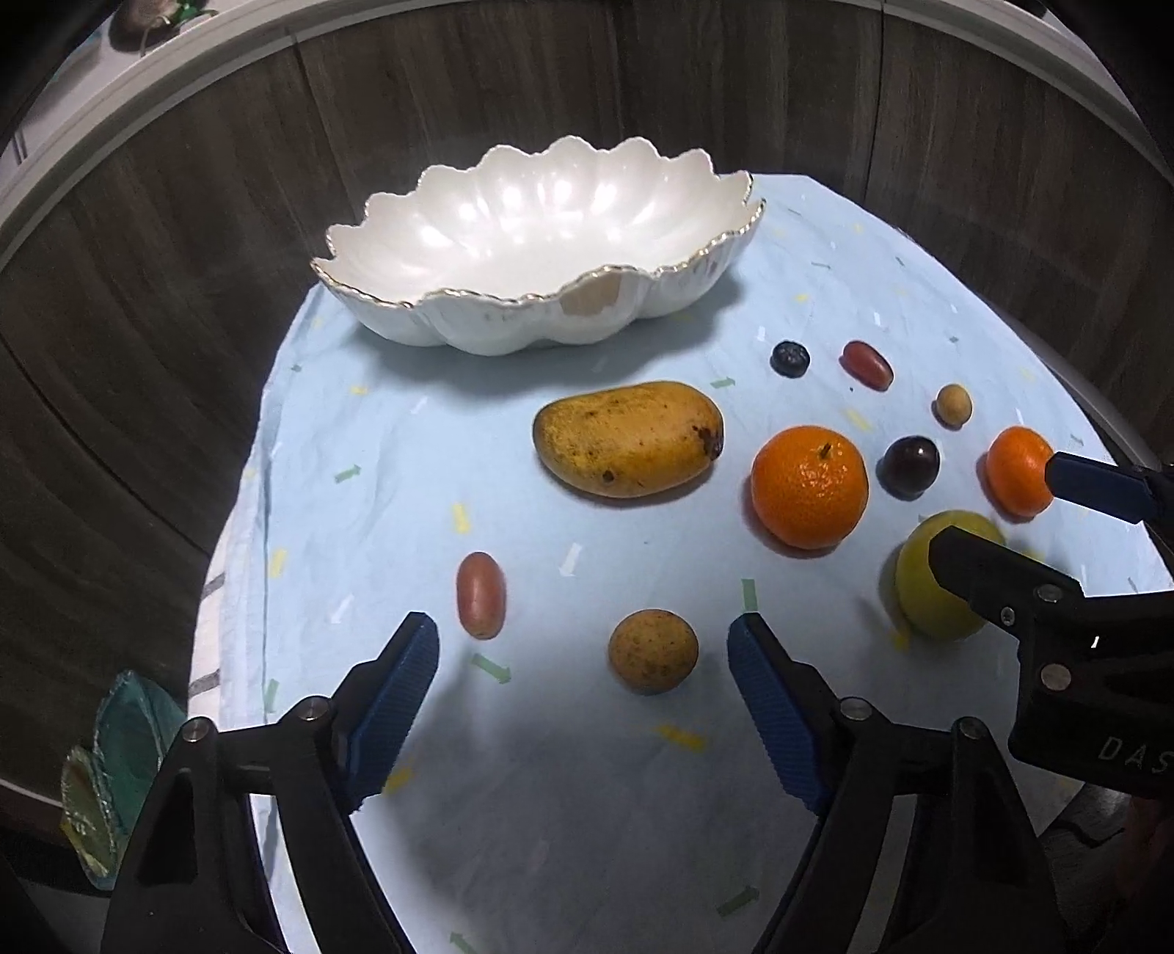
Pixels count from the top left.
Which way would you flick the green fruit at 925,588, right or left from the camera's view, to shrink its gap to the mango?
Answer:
left
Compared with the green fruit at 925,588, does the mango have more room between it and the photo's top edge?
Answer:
no
